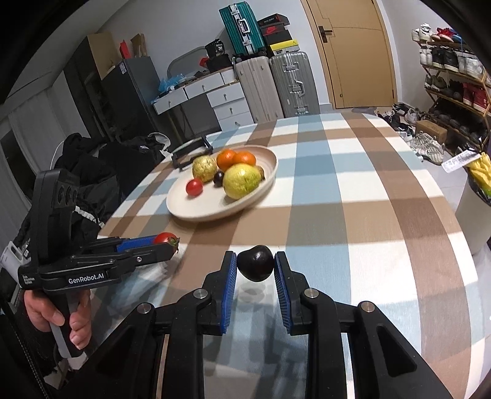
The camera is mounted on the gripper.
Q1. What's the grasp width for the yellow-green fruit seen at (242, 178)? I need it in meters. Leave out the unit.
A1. 0.056

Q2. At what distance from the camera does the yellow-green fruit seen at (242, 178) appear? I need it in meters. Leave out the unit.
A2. 0.259

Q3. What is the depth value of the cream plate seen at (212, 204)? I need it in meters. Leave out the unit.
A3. 0.307

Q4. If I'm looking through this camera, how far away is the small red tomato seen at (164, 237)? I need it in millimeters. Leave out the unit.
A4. 196

